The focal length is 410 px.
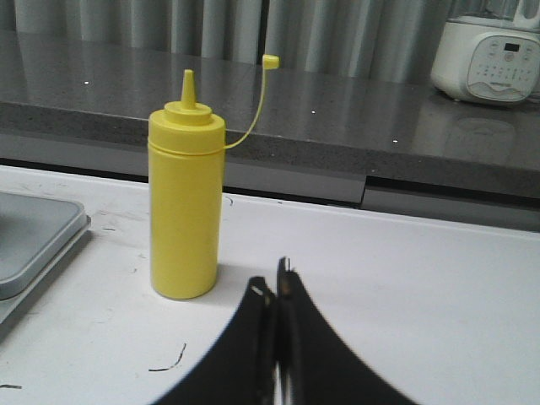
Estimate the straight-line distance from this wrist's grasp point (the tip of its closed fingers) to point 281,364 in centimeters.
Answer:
2.1

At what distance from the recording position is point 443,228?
0.581m

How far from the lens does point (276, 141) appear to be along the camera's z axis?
55.7 cm

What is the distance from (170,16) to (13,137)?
668 mm

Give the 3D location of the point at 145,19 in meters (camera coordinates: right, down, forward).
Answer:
(-0.321, -0.455, 1.103)

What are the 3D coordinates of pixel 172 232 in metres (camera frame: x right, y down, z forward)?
(-0.080, 0.034, 0.351)

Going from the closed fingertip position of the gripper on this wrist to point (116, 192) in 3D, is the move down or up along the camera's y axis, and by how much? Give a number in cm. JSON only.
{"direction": "up", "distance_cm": 3.2}

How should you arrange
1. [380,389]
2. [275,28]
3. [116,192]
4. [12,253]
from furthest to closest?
[275,28]
[116,192]
[12,253]
[380,389]

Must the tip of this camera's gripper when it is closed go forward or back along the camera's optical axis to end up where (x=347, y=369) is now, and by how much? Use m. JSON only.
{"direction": "back", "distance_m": 0.047}

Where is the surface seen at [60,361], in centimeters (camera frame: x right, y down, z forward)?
(-15.3, 12.5, 31.0)

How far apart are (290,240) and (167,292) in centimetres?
17.3

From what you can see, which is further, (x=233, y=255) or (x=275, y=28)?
(x=275, y=28)

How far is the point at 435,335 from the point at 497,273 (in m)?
0.161

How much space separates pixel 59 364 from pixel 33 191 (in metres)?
0.299

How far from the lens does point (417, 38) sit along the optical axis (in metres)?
1.101

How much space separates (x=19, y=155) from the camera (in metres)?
0.598

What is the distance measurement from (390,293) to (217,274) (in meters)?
0.180

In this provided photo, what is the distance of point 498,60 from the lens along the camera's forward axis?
855 millimetres

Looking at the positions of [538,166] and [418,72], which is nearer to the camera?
[538,166]

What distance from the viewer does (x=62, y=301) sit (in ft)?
1.196

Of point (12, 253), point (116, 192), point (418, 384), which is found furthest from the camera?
point (116, 192)

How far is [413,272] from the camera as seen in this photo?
474mm

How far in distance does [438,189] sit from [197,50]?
800 mm

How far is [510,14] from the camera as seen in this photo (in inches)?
34.43

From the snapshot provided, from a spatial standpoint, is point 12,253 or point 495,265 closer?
point 12,253

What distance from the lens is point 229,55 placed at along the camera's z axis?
3.778 feet

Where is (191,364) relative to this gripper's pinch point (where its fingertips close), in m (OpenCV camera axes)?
(-0.062, 0.100, 0.204)
